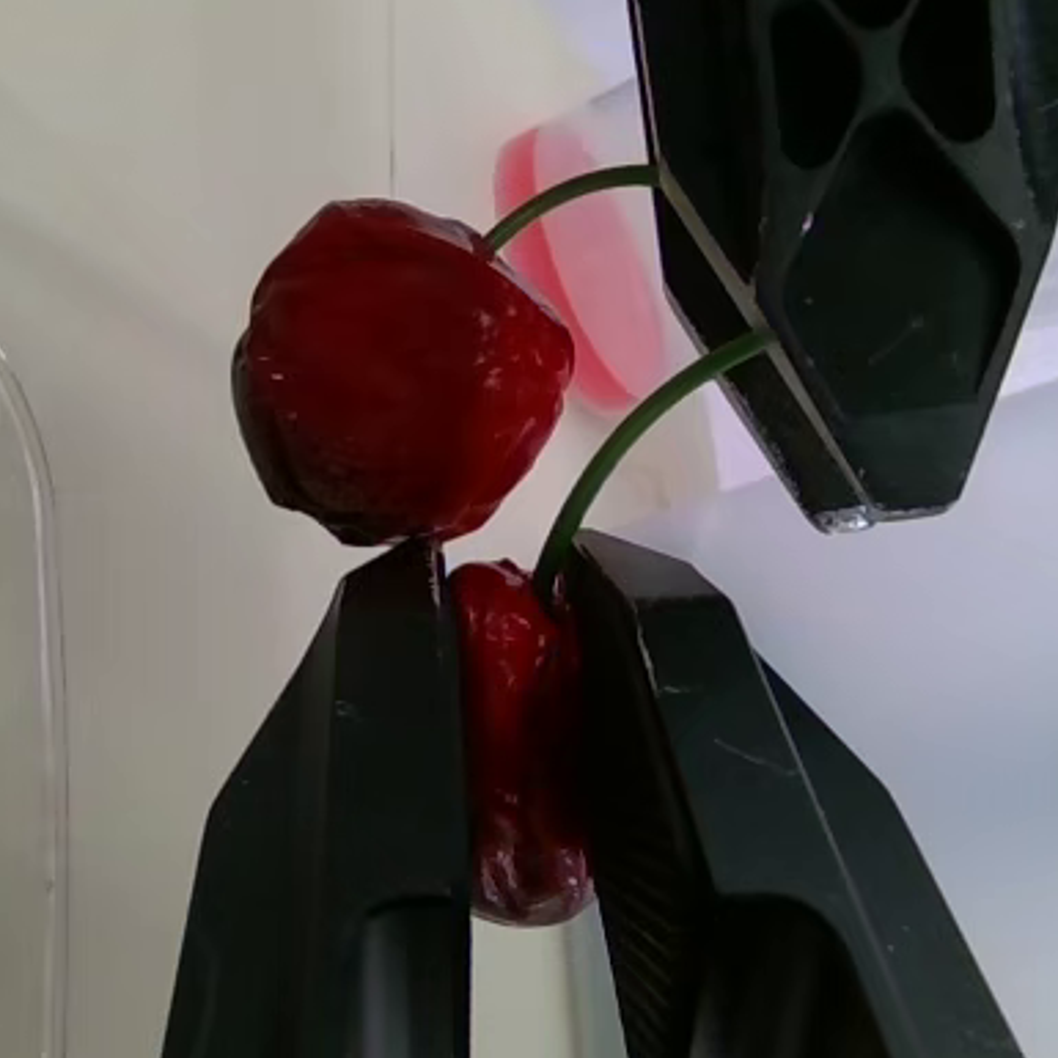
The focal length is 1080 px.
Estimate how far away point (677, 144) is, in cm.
7.3
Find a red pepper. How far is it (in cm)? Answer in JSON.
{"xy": [397, 377], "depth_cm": 8.8}
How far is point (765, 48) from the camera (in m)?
0.070
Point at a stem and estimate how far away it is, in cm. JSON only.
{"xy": [757, 342], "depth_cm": 7.8}
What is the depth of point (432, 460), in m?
0.089
